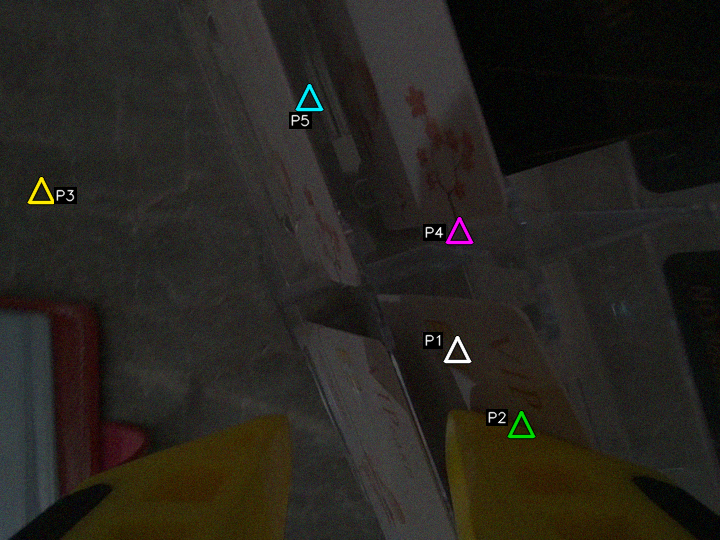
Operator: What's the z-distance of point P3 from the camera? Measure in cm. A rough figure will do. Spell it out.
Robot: fourteen centimetres
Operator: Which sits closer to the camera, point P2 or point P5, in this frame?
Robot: point P2
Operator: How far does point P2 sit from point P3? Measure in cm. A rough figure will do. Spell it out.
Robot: fifteen centimetres
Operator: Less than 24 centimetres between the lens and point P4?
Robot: yes
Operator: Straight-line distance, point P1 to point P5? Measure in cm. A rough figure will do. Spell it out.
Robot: nine centimetres
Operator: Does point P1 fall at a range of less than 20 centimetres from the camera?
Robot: yes
